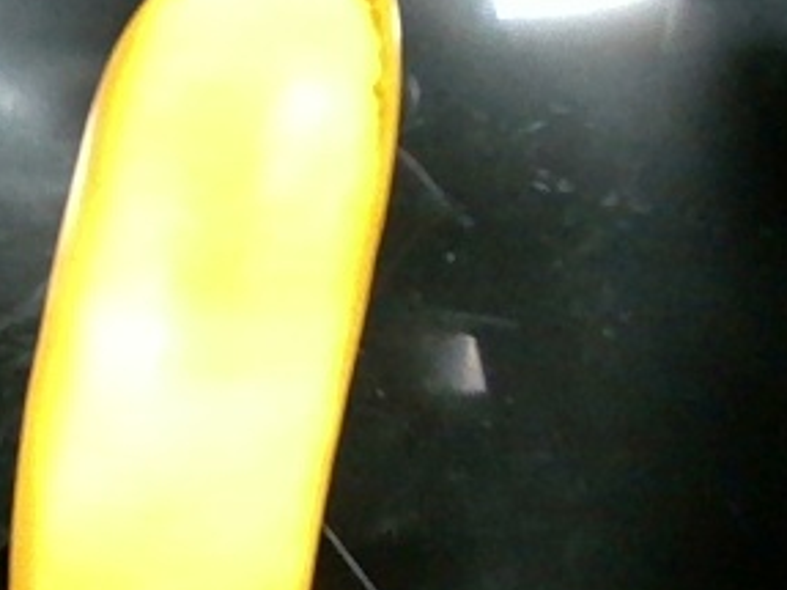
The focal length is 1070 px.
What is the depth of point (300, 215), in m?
0.110
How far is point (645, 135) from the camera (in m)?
0.154
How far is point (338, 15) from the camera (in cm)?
11.1
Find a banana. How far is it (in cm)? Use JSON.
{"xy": [212, 275], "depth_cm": 11.0}
